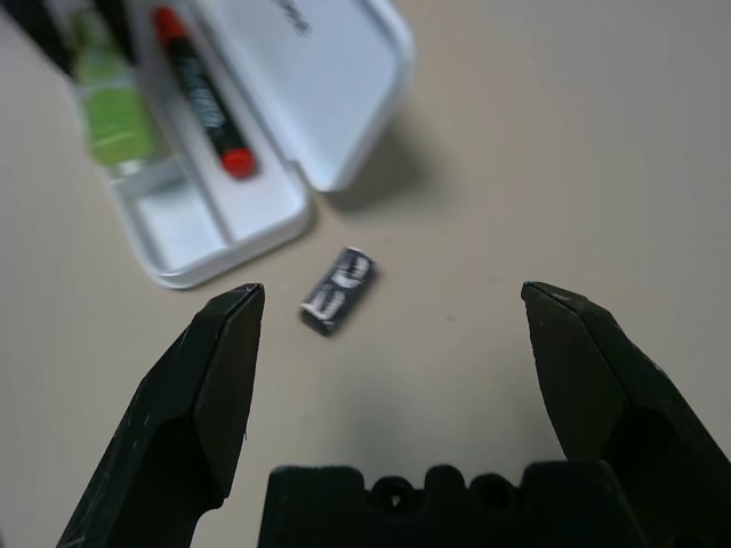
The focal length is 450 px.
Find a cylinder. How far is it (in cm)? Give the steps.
Position in the image: (339, 292)
Edges: (312, 326), (366, 255)
Apparent span = √((366 − 312)² + (326 − 255)²) = 89 px
Actual span ≈ 4.3 cm
Depth = focal length × actual span ÷ apparent span = 450 × 4.3 ÷ 89 = 21.7 cm
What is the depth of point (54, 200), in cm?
23.3
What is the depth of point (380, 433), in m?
0.196
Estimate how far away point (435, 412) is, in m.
0.200
